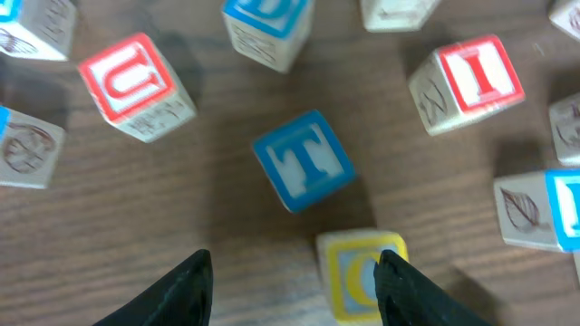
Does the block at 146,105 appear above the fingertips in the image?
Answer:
Yes.
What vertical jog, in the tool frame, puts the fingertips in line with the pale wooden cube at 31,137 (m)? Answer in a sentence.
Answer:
The gripper's vertical error to the pale wooden cube at 31,137, expressed in its own frame, is 0.028 m up.
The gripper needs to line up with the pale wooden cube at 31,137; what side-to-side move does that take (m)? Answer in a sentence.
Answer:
The lateral offset of the pale wooden cube at 31,137 from the gripper fingertips is 0.109 m to the left.
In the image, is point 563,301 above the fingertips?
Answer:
No.
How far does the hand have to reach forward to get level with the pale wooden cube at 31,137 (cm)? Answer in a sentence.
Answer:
Along the gripper's pointing direction, the pale wooden cube at 31,137 lies ahead of the fingertips by 4.4 cm.
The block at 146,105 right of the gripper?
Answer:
No.
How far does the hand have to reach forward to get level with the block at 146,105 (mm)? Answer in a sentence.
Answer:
The approach-axis offset between the TCP and the block at 146,105 is 41 mm.
